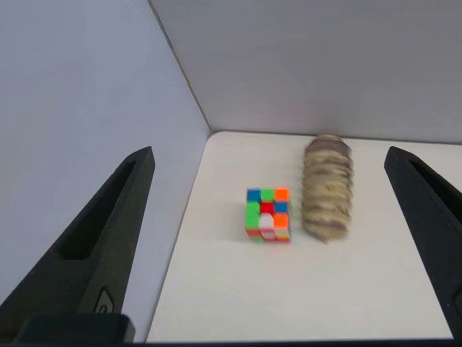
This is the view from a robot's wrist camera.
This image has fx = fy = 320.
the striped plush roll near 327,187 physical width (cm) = 6.9
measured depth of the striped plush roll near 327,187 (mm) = 432
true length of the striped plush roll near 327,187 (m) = 0.157
